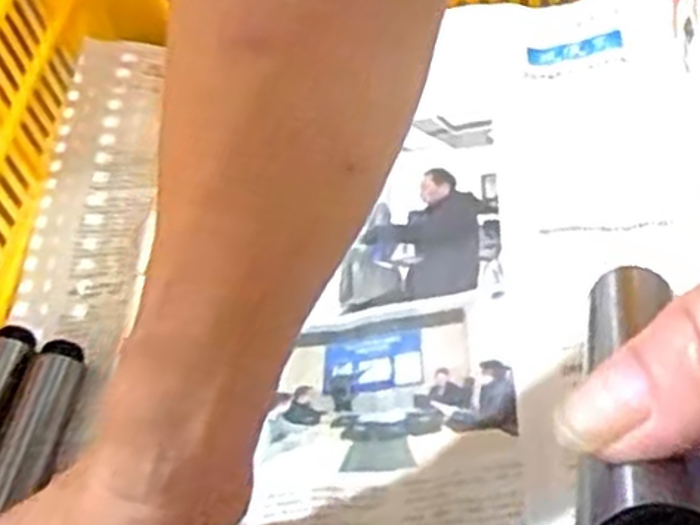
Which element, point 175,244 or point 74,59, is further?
point 74,59

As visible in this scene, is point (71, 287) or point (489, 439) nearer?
point (489, 439)

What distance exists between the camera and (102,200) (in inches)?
22.76

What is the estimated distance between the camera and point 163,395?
0.328m

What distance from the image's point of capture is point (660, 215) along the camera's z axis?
490 mm

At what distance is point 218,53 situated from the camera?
0.266m

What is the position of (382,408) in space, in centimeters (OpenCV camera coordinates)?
(1.7, 6.9, 46.7)

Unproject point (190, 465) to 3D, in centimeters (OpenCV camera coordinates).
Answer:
(-5.1, 6.6, 33.8)

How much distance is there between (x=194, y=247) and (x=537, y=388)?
0.669 ft

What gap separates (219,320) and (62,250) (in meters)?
0.276

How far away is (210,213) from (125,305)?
247mm

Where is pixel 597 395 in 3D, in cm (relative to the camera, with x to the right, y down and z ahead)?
(4.1, 2.2, 15.6)

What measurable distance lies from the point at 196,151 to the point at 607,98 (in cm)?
34.0

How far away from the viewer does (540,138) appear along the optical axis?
0.560 meters

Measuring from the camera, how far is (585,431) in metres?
0.156

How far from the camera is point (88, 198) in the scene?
0.579 m

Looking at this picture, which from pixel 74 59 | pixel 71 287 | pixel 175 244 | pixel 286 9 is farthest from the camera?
pixel 74 59

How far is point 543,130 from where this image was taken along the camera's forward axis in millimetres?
563

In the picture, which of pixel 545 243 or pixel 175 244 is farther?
pixel 545 243

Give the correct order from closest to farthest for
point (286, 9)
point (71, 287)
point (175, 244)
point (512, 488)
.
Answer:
point (286, 9)
point (175, 244)
point (512, 488)
point (71, 287)

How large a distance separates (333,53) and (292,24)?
0.049ft

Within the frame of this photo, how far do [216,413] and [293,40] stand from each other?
0.438 ft

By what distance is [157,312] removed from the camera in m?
0.317
